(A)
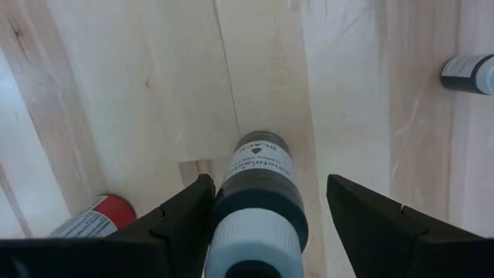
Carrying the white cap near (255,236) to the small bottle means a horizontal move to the right in the frame.
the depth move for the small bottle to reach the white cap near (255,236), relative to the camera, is closer
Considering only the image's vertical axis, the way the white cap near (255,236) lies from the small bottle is down.
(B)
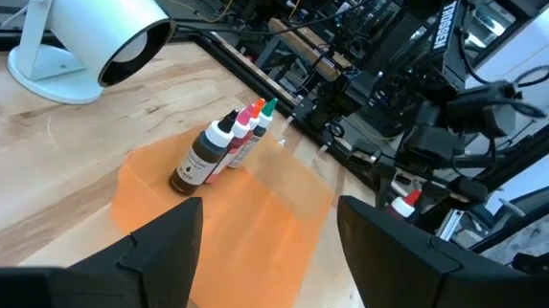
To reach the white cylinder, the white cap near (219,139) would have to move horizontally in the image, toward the left.
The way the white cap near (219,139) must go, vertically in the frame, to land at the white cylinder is up.
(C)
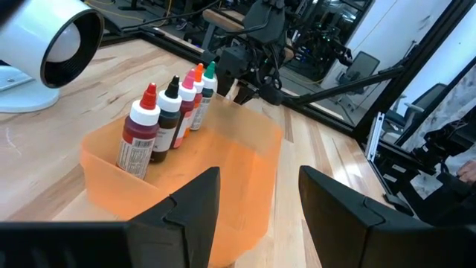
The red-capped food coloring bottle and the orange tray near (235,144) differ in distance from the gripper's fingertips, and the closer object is the red-capped food coloring bottle.
